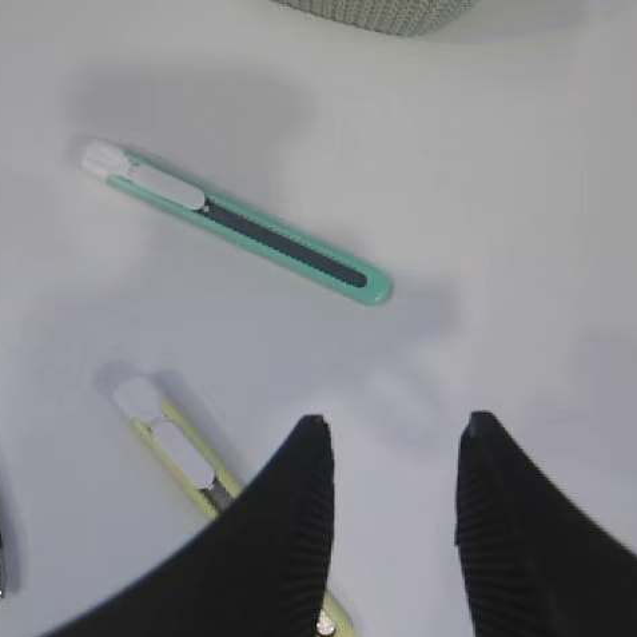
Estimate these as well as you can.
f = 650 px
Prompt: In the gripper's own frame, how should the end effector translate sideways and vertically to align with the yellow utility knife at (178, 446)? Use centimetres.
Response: Left 7.5 centimetres and down 7.3 centimetres

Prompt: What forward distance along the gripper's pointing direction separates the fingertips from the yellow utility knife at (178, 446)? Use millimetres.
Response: Around 93 millimetres

